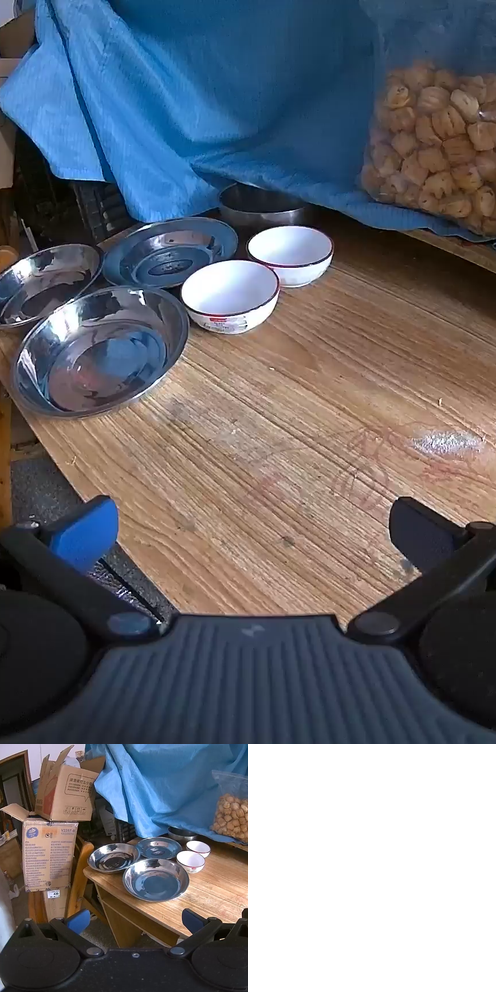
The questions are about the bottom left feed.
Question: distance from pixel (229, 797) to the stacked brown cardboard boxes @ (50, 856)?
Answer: 67.3 cm.

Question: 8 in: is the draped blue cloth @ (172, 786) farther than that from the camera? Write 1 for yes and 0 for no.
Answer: 1

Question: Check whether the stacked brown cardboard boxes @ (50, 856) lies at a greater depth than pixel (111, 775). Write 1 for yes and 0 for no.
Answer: 1

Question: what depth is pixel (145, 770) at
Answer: 45.6 cm.

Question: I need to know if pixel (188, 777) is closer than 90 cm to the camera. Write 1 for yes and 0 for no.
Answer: 1

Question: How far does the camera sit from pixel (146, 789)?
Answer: 48.7 cm.

